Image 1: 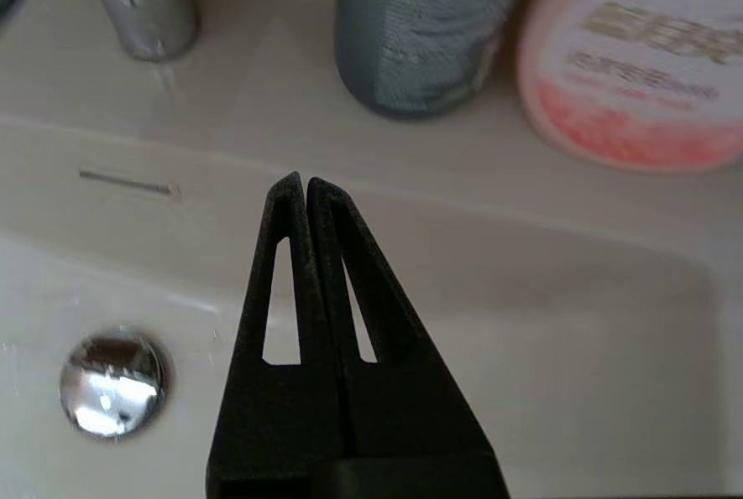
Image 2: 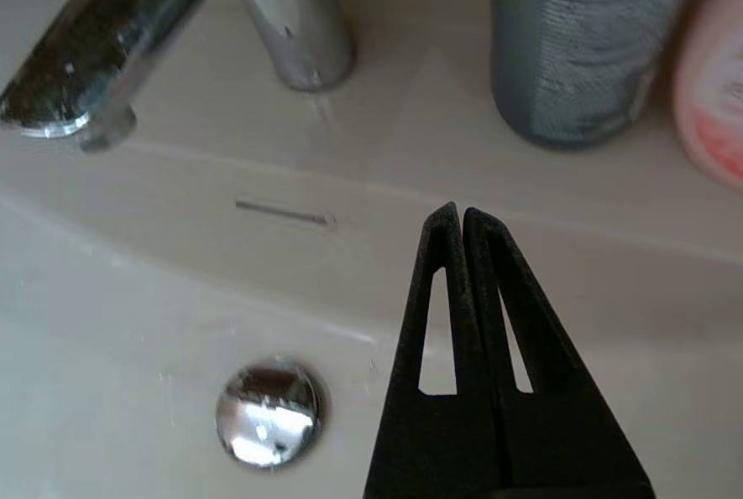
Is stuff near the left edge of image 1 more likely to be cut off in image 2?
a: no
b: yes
a

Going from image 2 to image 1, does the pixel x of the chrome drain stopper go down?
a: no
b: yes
b

